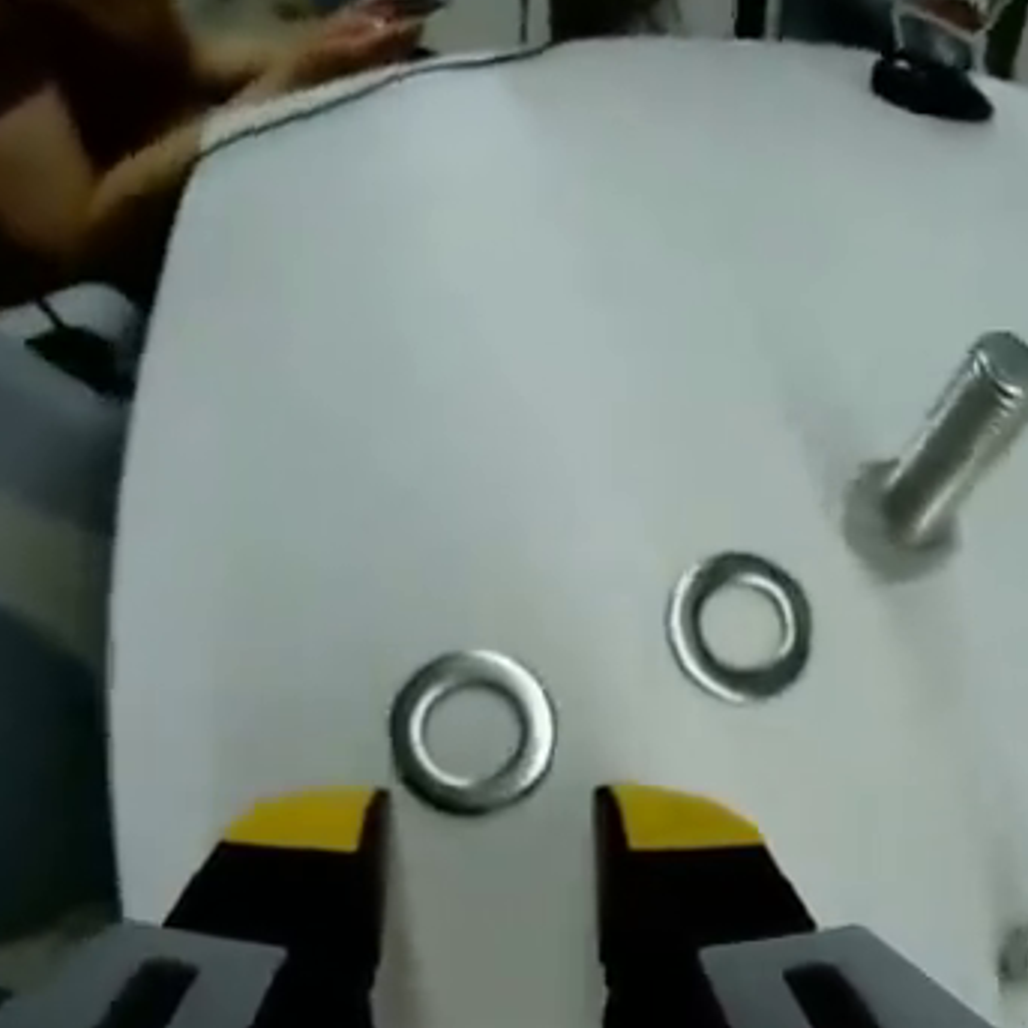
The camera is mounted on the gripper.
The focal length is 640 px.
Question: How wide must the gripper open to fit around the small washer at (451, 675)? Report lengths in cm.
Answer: 3.6 centimeters.

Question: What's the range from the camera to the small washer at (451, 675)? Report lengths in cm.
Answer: 14.1 centimeters.

